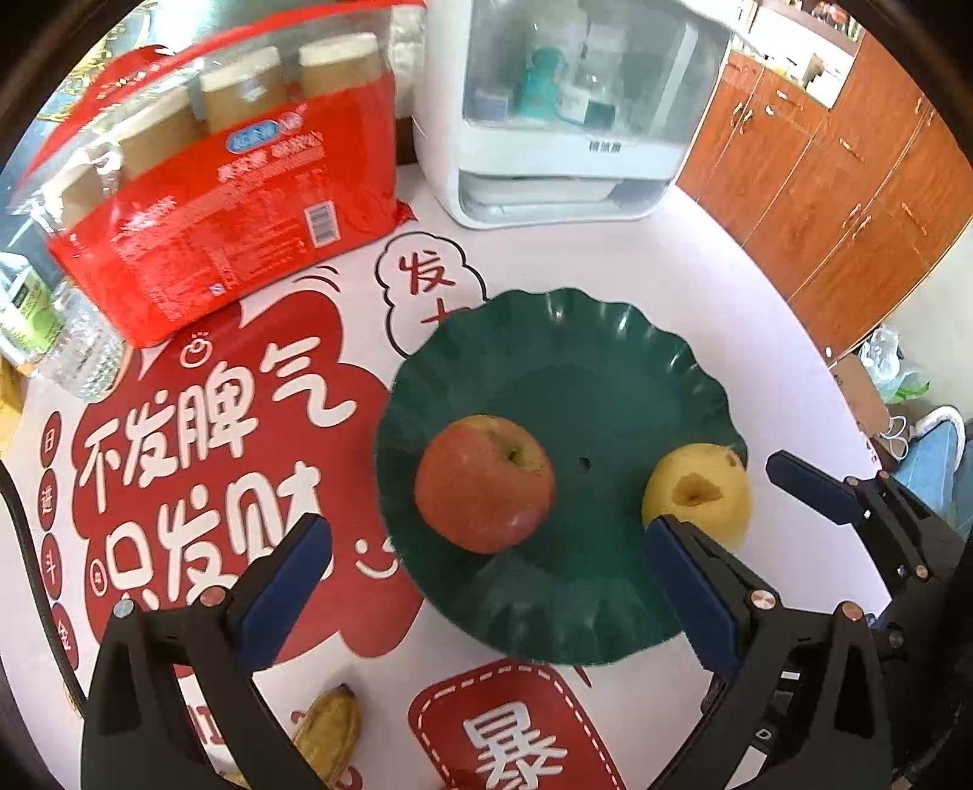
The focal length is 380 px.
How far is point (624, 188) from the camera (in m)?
0.317
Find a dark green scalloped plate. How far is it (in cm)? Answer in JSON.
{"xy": [548, 341], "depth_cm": 25.3}
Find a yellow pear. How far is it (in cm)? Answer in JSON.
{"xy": [697, 493], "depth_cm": 17.3}
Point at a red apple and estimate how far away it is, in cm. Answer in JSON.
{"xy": [487, 484], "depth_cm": 16.0}
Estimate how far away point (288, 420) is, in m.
0.224
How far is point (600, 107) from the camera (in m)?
0.215
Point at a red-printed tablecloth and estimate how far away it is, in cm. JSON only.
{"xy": [201, 456], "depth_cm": 20.6}
